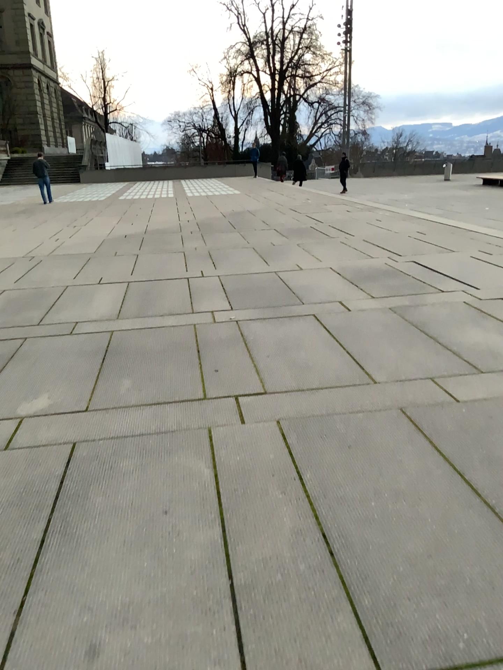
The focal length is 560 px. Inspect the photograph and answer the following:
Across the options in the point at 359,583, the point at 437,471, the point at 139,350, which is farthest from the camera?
the point at 139,350

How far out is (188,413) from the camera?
339cm

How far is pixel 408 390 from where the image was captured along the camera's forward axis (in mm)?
3590

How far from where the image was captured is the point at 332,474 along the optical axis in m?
2.68

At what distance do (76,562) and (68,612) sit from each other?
0.25m

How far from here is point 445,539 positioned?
2.20m

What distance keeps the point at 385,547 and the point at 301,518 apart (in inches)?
14.5

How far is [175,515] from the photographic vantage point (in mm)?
2420

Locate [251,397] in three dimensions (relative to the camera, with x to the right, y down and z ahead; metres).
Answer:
(0.01, 0.45, 3.57)

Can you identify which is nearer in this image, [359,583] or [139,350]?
[359,583]

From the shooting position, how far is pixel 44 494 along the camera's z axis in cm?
261

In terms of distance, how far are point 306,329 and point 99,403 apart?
2.00 meters

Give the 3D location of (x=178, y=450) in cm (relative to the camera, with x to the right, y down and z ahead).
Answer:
(-39, 65, 296)

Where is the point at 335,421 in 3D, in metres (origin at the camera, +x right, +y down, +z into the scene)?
(0.49, 0.54, 3.21)

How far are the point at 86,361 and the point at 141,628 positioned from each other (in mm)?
2733

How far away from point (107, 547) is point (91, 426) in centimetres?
114

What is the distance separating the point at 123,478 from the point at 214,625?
1032 millimetres

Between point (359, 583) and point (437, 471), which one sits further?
point (437, 471)

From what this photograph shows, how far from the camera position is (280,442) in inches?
118

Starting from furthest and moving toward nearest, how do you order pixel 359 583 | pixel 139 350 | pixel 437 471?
pixel 139 350 > pixel 437 471 > pixel 359 583

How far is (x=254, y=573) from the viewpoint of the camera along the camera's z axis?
2.06 meters

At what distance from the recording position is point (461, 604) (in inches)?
74.1
